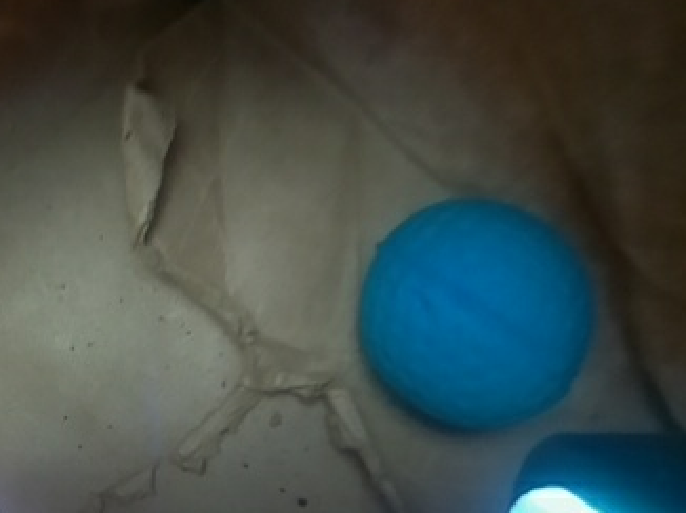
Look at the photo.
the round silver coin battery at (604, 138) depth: round silver coin battery not visible
blue ball (x, y): (476, 312)
